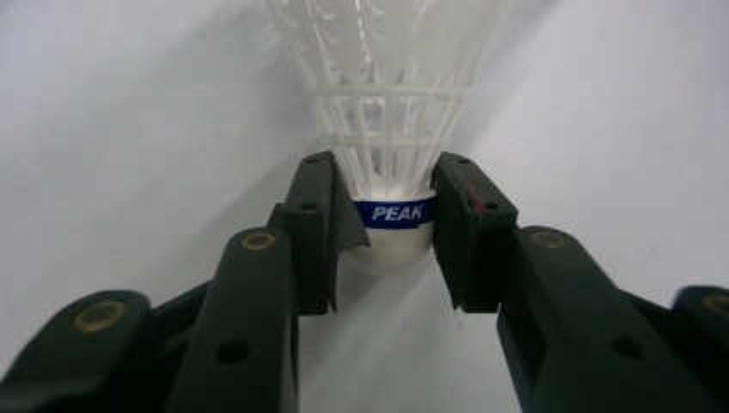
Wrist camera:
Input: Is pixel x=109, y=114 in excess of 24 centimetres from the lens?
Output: nope
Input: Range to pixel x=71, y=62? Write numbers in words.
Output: ten centimetres
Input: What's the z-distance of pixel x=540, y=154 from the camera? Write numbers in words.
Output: twelve centimetres
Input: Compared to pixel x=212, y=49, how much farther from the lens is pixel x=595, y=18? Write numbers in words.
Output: two centimetres
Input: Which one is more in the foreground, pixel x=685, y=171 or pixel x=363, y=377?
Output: pixel x=363, y=377
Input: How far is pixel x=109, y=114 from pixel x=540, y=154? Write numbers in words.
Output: thirteen centimetres
